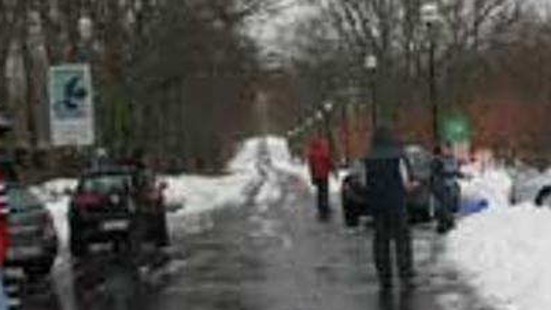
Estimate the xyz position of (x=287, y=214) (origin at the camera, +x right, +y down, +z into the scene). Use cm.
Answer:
(30, 153, 5040)

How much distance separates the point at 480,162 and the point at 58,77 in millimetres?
31628

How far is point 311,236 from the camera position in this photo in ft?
121

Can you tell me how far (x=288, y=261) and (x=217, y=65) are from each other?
1658 inches

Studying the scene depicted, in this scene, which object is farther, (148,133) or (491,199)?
(148,133)

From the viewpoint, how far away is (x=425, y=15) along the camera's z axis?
48.9 meters

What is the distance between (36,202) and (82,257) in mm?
5900

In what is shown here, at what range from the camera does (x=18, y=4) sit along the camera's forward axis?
62.0m

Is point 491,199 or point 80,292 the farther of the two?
point 491,199

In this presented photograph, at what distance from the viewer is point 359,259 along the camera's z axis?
28039 millimetres

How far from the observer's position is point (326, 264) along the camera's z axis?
27415 mm

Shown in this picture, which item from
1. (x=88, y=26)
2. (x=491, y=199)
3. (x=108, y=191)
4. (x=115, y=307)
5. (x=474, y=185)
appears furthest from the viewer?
(x=88, y=26)

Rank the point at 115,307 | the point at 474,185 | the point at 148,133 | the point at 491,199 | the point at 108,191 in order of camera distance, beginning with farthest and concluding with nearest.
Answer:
1. the point at 148,133
2. the point at 474,185
3. the point at 491,199
4. the point at 108,191
5. the point at 115,307

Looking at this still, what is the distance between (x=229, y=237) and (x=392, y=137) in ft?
48.9

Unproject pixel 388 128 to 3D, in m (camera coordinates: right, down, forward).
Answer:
(1.36, -0.32, 23.59)

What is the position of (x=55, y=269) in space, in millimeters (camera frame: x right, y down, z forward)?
(-3340, 1738, 30000)

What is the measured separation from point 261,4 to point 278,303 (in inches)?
1932

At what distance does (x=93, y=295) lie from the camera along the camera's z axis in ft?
77.1

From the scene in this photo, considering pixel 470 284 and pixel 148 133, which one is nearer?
pixel 470 284

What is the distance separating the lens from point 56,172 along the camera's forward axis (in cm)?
7750

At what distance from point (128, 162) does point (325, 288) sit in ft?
57.3

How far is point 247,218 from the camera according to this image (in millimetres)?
48497

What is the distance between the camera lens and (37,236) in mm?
27062
